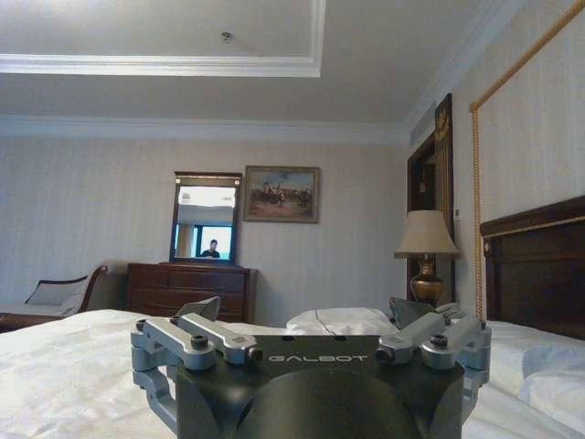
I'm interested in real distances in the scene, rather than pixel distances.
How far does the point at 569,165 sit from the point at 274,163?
9.137ft

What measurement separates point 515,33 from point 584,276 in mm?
1314

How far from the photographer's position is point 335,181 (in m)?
3.801

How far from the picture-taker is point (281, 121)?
12.622 feet

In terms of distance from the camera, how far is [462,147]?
7.937ft

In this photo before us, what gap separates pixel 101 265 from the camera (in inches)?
121.01

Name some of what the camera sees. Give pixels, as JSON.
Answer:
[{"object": "pillows", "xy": [343, 320]}]

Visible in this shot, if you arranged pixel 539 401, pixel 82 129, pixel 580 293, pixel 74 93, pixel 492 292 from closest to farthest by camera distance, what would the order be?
pixel 539 401 < pixel 580 293 < pixel 492 292 < pixel 74 93 < pixel 82 129

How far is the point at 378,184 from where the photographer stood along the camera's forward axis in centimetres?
377.7

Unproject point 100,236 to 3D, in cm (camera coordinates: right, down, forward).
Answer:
(-202.6, 15.5, 383.5)

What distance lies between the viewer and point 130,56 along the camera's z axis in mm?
2955

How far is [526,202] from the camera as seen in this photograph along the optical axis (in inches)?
66.04

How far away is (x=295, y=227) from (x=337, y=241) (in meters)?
0.462

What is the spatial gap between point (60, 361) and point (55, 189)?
12.131 feet

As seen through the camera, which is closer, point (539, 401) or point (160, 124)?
point (539, 401)

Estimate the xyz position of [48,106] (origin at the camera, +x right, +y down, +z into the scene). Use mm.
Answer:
(-2492, -1205, 3693)

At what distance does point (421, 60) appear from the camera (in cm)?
268.4

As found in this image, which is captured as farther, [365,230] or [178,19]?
[365,230]
